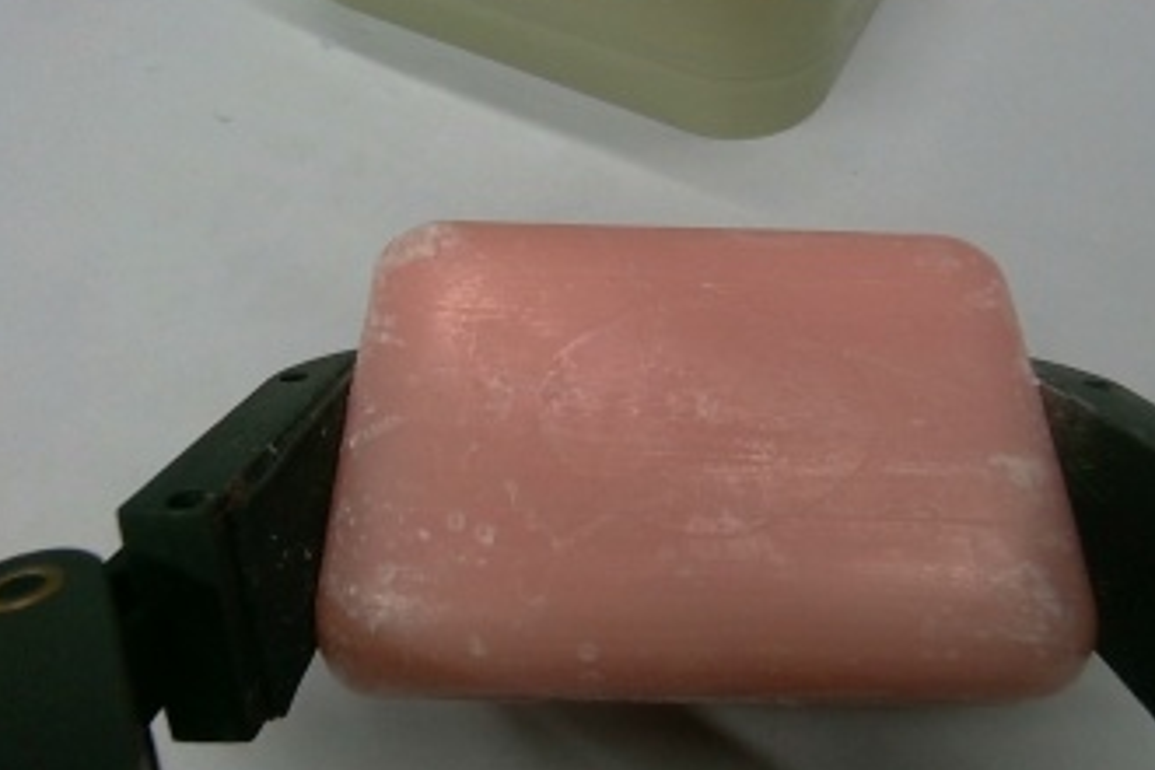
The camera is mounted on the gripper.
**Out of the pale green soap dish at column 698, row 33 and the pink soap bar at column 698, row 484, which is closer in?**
The pink soap bar.

